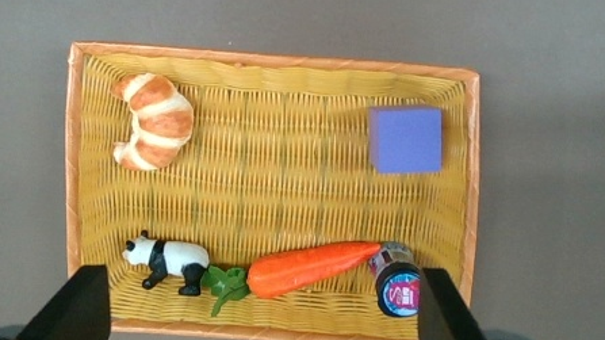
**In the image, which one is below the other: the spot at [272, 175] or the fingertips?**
the fingertips

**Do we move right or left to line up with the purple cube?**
right

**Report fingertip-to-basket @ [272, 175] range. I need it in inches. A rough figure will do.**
16 inches

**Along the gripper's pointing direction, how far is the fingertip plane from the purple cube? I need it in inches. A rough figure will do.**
13 inches

